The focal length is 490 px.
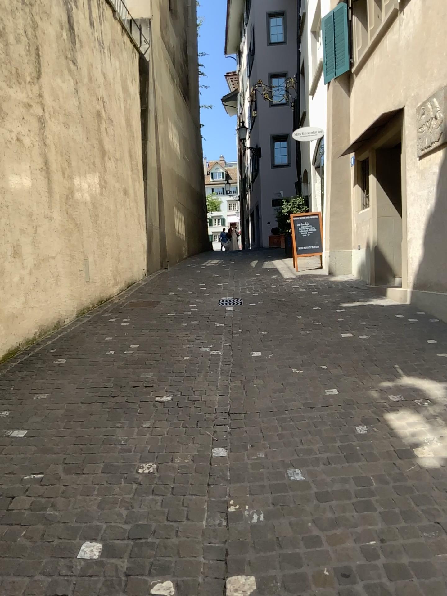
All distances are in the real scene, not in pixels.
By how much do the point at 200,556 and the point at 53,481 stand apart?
39.0 inches

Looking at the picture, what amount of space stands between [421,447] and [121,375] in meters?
2.45

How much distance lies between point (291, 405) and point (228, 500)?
1.19 metres

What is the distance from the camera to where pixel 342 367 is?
13.8 ft

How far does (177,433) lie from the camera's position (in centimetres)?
317

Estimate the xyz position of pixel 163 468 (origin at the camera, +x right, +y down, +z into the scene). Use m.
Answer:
(-0.34, 0.96, 2.76)

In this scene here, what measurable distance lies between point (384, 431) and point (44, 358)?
3.22 metres

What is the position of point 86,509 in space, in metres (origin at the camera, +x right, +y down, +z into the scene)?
(-0.67, 1.04, 2.40)

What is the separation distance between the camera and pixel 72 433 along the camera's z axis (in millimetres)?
3184

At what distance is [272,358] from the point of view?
4.54 meters

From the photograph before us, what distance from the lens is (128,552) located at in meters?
2.12

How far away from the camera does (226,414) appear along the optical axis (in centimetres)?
344

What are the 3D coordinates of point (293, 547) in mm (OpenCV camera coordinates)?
(295, 1072, 2113)

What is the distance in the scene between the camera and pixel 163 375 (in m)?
4.21

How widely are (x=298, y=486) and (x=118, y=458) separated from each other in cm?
104

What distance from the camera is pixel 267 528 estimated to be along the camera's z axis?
2242 millimetres

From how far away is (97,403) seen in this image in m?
3.65
